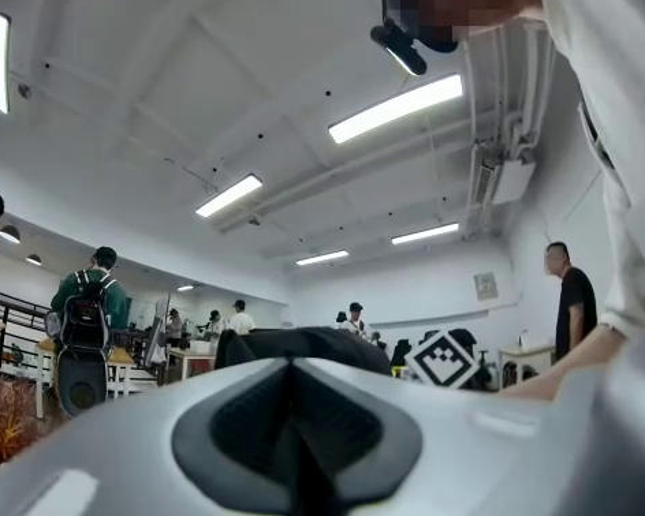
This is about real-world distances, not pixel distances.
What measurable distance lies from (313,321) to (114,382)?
14.294 ft

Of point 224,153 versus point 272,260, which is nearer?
point 224,153

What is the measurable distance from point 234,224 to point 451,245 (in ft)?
15.59

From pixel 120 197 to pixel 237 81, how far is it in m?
2.65

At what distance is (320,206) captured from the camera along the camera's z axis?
12.092ft

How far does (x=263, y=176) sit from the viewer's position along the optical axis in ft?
9.98

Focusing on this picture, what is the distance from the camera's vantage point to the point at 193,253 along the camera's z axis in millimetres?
3436

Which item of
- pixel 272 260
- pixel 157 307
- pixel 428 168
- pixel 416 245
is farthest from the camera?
pixel 272 260

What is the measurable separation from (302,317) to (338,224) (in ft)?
8.73

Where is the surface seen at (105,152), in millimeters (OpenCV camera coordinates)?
(-3256, -1694, 1889)

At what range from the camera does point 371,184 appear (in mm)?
3247

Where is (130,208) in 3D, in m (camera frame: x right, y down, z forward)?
(-3.127, -0.848, 2.450)

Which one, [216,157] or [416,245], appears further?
[416,245]

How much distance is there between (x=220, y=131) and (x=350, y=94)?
1.67m

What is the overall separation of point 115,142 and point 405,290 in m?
6.10

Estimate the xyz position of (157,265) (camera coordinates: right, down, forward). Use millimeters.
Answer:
(-2740, 136, 2775)

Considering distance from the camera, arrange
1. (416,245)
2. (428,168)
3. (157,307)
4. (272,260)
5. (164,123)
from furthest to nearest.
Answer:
(272,260) → (416,245) → (428,168) → (157,307) → (164,123)

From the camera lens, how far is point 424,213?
3.91m

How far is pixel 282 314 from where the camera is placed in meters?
5.50

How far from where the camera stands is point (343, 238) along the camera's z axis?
15.308 ft

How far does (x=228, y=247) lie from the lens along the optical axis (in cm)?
422.7

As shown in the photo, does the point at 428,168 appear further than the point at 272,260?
No

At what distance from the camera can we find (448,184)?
3.21m
